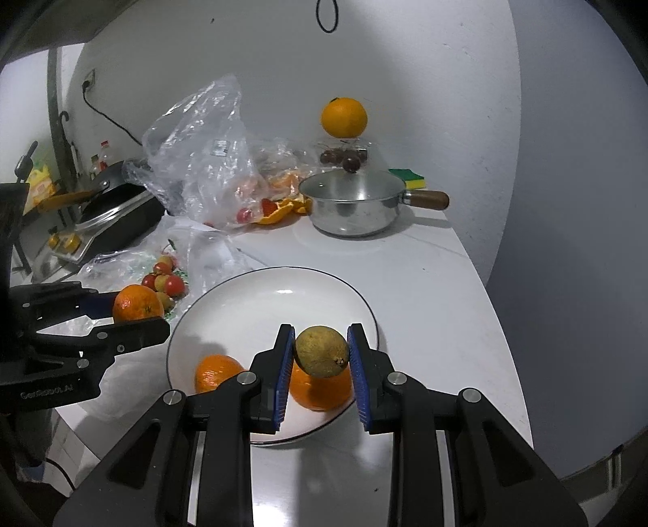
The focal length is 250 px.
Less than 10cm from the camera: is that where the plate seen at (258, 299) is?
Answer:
no
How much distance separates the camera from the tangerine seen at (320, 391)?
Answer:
13.9cm
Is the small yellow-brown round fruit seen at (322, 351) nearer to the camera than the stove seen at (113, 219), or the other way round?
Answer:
the small yellow-brown round fruit
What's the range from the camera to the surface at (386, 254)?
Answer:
32.3cm
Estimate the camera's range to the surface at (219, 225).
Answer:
39.4cm
